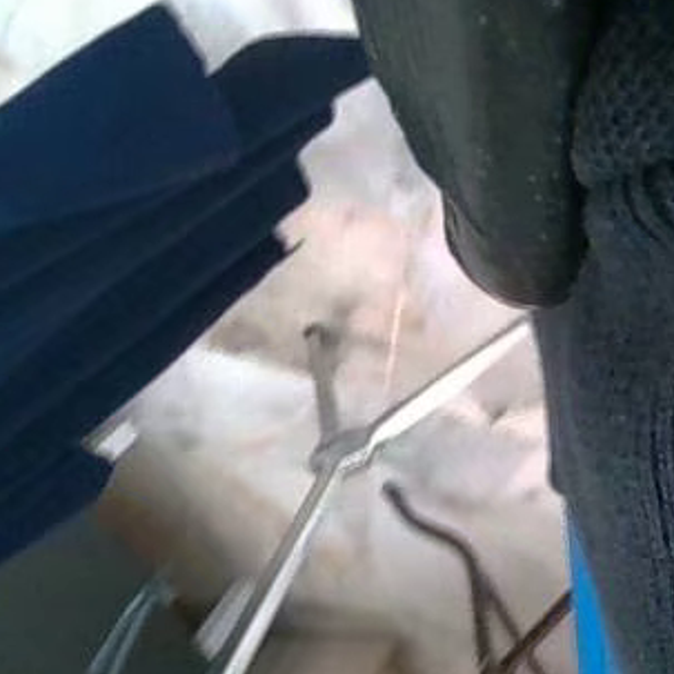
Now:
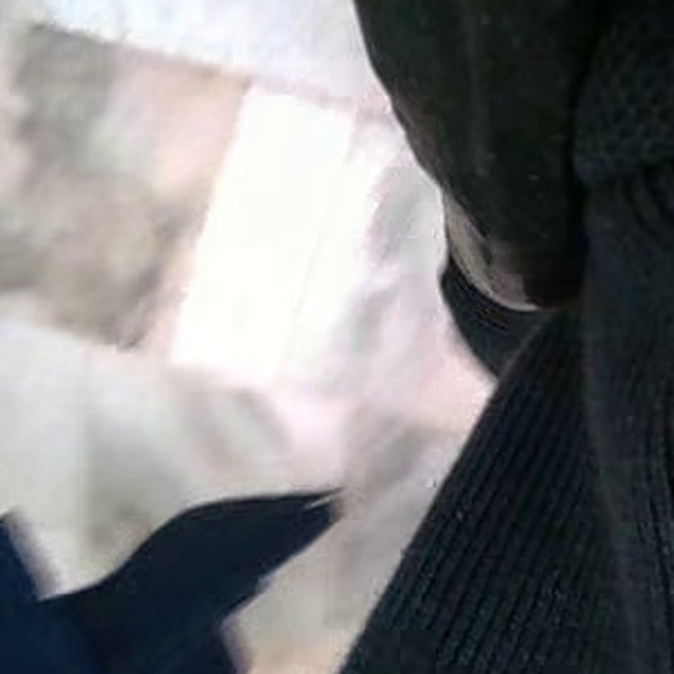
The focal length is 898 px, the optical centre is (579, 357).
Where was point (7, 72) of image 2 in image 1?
out of view
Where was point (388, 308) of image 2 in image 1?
out of view
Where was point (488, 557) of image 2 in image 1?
moved
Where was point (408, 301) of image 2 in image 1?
out of view
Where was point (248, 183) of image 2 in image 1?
out of view
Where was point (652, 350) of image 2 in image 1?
on the gripper
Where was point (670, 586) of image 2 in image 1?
on the gripper
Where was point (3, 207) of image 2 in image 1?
out of view
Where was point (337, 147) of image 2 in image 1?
out of view
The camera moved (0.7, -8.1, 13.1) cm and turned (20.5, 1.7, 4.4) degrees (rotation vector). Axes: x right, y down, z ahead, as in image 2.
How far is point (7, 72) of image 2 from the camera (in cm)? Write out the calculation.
Match in image 1: out of view, so can't triangulate
Estimated depth ≈ 86.5 cm
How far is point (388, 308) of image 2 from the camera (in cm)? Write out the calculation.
Match in image 1: out of view, so can't triangulate
Estimated depth ≈ 83.8 cm
